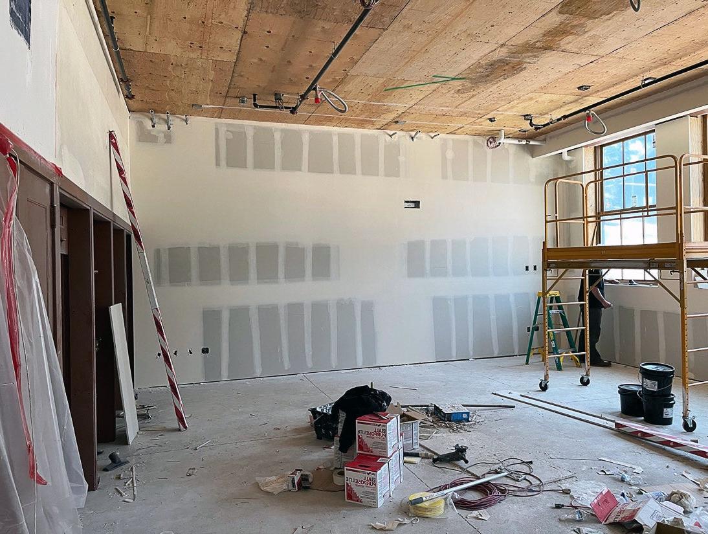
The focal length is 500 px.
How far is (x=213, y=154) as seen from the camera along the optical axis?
249 inches

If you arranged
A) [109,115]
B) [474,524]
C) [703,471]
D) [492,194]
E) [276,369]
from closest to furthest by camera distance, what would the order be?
[474,524] < [703,471] < [109,115] < [276,369] < [492,194]

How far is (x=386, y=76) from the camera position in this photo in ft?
16.7

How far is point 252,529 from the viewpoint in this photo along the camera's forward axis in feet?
9.07

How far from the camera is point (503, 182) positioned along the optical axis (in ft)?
25.6

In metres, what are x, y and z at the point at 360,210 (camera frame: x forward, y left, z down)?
(7.03, -0.09, -0.80)

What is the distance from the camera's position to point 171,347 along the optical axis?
20.1 feet

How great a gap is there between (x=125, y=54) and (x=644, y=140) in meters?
6.27

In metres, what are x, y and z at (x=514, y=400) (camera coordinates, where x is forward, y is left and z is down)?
(5.24, -1.69, 1.40)

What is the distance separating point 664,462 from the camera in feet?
11.8

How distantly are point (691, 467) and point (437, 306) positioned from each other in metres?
4.17

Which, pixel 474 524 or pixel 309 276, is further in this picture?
pixel 309 276

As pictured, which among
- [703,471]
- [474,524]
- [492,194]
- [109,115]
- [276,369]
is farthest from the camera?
[492,194]

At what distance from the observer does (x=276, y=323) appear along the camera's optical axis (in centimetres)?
655

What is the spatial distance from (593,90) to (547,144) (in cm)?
210

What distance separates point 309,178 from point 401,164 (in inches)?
55.7

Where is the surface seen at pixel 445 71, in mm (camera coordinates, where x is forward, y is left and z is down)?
(5004, -919, -1961)

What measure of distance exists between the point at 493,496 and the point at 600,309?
4754mm

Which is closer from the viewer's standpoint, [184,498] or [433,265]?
[184,498]

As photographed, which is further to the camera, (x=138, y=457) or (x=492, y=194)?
(x=492, y=194)

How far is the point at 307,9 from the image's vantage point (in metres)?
3.74

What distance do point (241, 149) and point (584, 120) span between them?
185 inches

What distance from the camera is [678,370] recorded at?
6.17 meters
